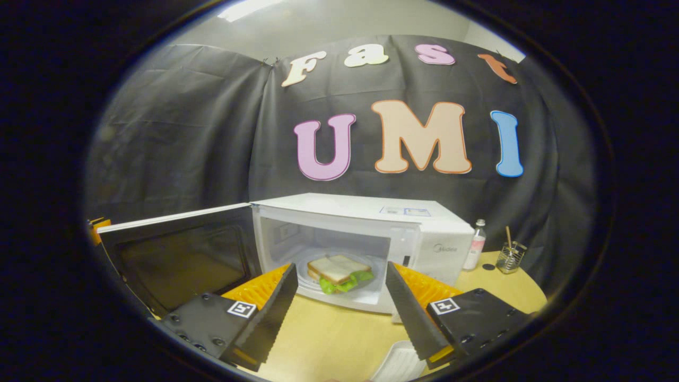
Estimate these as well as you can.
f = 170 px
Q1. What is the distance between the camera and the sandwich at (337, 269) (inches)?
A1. 13.8 inches

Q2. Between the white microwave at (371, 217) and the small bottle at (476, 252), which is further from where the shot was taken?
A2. the small bottle

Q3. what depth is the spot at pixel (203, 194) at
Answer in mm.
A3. 610 millimeters

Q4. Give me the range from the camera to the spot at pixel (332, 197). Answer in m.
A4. 0.504 meters

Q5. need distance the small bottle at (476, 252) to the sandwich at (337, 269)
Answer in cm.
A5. 41.6 centimeters

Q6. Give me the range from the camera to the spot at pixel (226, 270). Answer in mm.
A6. 251 millimeters

